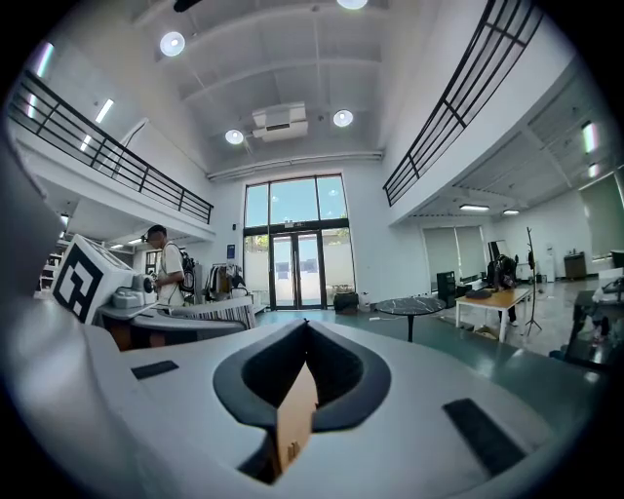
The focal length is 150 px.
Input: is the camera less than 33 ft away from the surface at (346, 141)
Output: yes
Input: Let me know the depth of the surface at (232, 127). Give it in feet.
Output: approximately 10.7 ft
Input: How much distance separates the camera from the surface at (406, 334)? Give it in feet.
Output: approximately 6.3 ft
